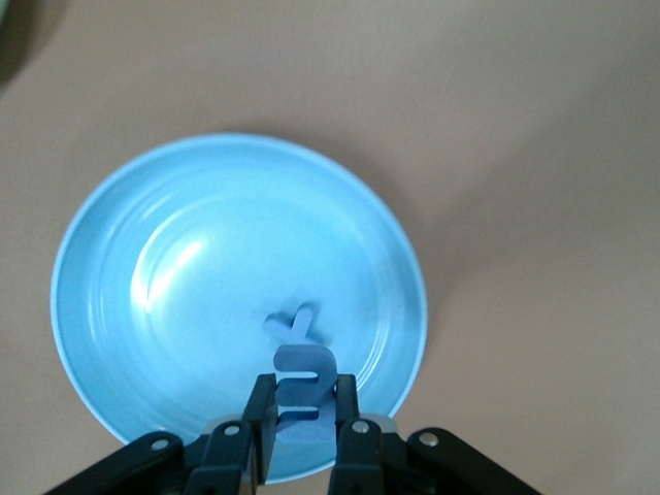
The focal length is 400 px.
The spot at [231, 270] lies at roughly 23.4 centimetres from the camera.
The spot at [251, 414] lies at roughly 12.7 centimetres from the camera.
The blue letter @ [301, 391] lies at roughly 14.6 centimetres from the camera.
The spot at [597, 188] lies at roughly 23.0 centimetres from the camera.
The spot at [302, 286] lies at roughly 23.4 centimetres from the camera.
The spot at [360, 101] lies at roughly 21.9 centimetres from the camera.
